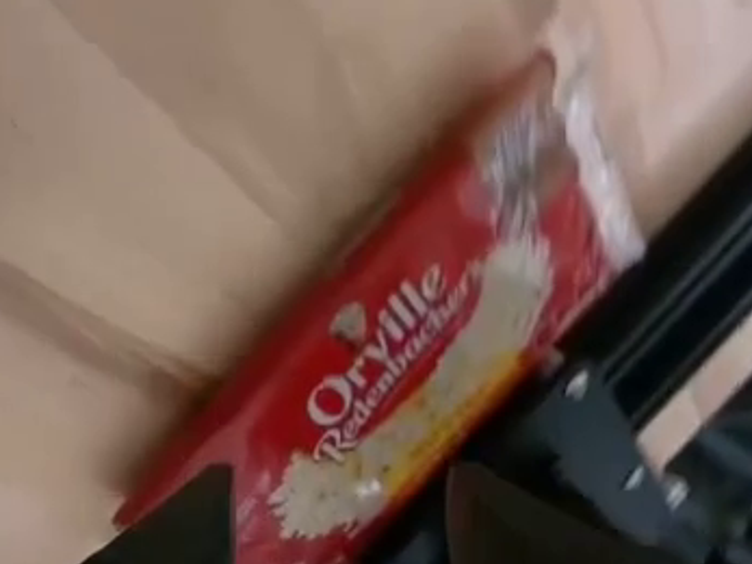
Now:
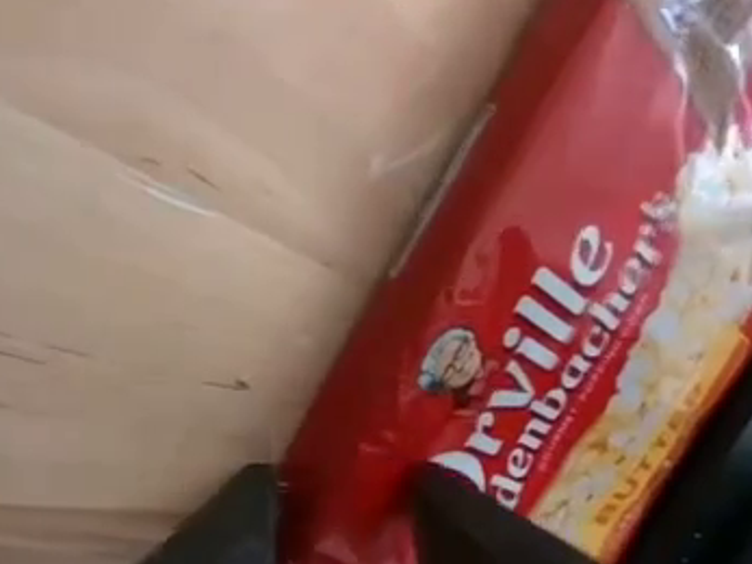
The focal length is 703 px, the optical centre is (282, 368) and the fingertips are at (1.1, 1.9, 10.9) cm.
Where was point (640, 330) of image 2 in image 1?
[454, 336]
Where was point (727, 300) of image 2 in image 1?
[509, 334]
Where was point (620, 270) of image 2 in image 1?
[449, 295]
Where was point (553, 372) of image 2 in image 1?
[401, 344]
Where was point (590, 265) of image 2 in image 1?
[432, 287]
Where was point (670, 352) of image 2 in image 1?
[471, 356]
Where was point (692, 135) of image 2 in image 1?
[501, 234]
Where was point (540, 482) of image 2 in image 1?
[382, 414]
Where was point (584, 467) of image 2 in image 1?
[409, 414]
